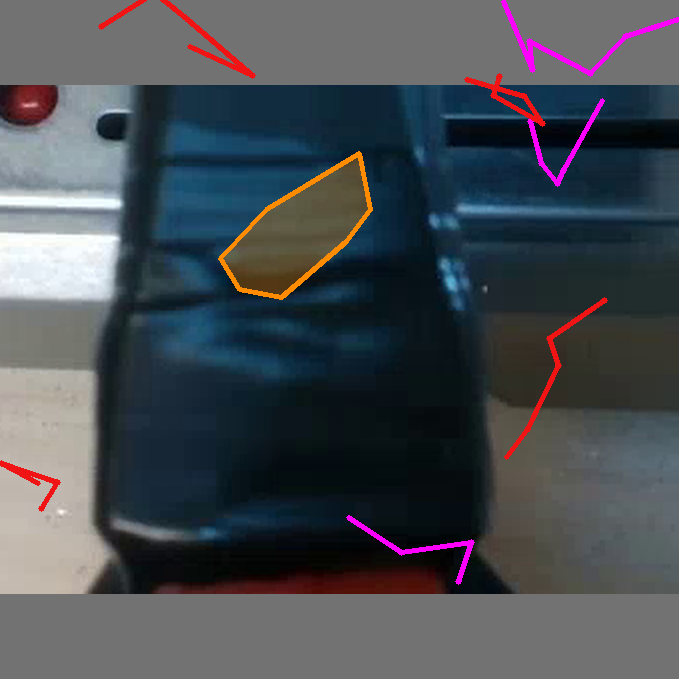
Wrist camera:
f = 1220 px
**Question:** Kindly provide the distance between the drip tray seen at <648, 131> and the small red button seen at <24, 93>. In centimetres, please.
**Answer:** about 10.3 centimeters

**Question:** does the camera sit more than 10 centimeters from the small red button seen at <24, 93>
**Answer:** yes

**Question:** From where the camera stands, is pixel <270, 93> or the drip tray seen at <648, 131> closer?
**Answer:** pixel <270, 93>

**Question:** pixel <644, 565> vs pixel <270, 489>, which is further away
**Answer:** pixel <644, 565>

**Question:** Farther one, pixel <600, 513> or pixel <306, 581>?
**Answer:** pixel <600, 513>

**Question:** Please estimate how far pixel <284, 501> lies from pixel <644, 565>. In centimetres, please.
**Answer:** about 16.9 centimeters

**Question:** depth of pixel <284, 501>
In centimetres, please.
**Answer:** about 9.0 centimeters

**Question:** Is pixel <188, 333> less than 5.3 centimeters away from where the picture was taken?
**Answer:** no

